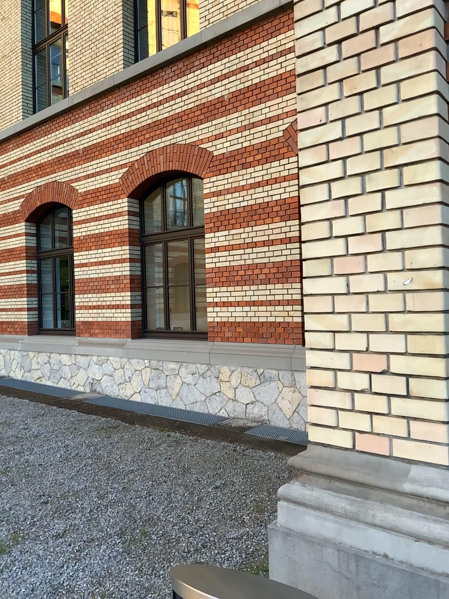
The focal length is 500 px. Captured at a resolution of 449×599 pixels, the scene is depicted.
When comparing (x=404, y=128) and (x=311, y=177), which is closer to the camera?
(x=404, y=128)

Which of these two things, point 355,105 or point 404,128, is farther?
point 355,105

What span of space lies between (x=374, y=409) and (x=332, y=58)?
1.27 metres

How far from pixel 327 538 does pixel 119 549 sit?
6.73 ft

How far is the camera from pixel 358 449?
1767mm

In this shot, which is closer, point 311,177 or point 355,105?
point 355,105

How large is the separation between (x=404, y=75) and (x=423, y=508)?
140cm

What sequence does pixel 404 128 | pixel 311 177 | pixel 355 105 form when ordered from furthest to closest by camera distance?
pixel 311 177, pixel 355 105, pixel 404 128

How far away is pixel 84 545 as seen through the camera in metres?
3.33

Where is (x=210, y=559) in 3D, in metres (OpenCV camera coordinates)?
(-0.08, 1.63, 3.05)

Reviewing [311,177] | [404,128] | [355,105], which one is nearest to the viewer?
[404,128]

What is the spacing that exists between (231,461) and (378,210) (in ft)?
12.0

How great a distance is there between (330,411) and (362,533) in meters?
0.41

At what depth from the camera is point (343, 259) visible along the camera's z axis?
1.79 metres

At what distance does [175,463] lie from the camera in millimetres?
4758

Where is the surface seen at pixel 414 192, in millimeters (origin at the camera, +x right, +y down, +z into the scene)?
(624, -331, 1626)

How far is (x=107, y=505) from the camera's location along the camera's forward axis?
3910 mm

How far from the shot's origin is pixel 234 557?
3098 millimetres

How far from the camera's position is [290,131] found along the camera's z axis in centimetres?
243

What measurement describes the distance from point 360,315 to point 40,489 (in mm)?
3599

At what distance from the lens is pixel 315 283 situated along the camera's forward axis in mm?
1874

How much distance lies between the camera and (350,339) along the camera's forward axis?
1.78 metres

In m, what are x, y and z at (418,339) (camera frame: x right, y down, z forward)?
(0.64, 0.15, 1.63)
